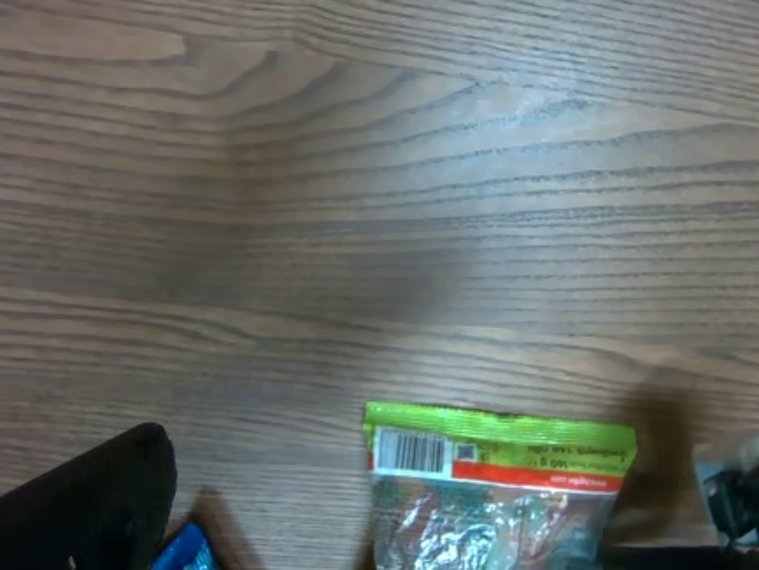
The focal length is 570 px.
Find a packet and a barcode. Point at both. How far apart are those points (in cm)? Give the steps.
Packet: at (495, 483), depth ≈ 30.3 cm
Barcode: at (411, 453), depth ≈ 29.4 cm
Offset across the image ≈ 4.8 cm
Depth offset = 30.3 - 29.4 = 0.9 cm
Straight-line distance = √(offset across the image² + depth offset²) = √(4.8² + 0.9²) = 4.9 cm
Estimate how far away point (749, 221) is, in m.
0.296
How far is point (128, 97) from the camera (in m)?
0.249
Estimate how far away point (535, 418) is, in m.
0.300
